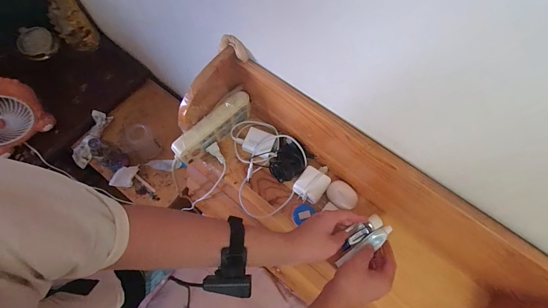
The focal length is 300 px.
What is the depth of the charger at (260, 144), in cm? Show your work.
Opposite edges: (245, 137), (277, 150)
Physical span ≈ 7.0 cm
Span in the image = √((277 - 245)² + (150 - 137)²) = 35 px
Depth = focal length · physical span / span in the image = 300 · 7.0 / 35 = 60.0 cm
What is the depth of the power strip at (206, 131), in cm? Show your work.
Opposite edges: (174, 157), (249, 98)
Physical span ≈ 18.6 cm
Span in the image = √((249 - 174)² + (157 - 98)²) = 95 px
Depth = focal length · physical span / span in the image = 300 · 18.6 / 95 = 58.7 cm
